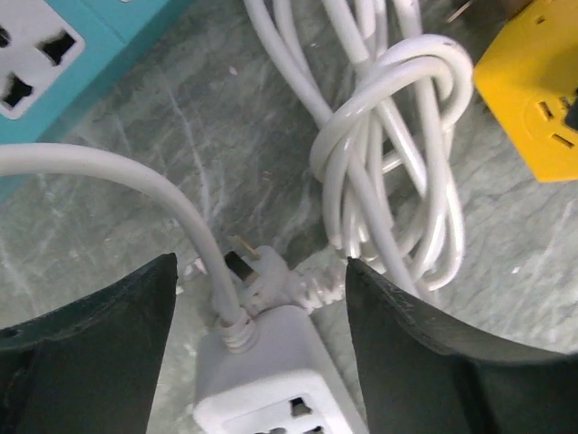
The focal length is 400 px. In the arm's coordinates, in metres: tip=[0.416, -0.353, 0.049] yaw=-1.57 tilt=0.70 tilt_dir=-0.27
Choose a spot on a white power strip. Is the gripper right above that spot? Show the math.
White power strip: at (271, 390)
Spot straight below the gripper: (254, 252)
Gap right in the picture ≈ -0.001 m
Gap up in the picture ≈ -0.037 m
Picture right, in the arm's axes = (cos(yaw), sin(yaw)) = (cos(-1.57), sin(-1.57)) = (0.001, -1.000)
Picture up, in the arm's axes = (-sin(yaw), cos(yaw)) = (1.000, 0.001)
Move = gap right · picture right + gap up · picture up = -0.001 · (0.001, -1.000) + (-0.037) · (1.000, 0.001) = (-0.037, 0.001) m
Goal = tip + move = (0.416, -0.353) + (-0.037, 0.001) = (0.379, -0.352) m
Distance to move = √((-0.037)² + 0.001²) = 0.037 m
Lined up (within 0.02 m)? 0.037 ≥ 0.02, so no
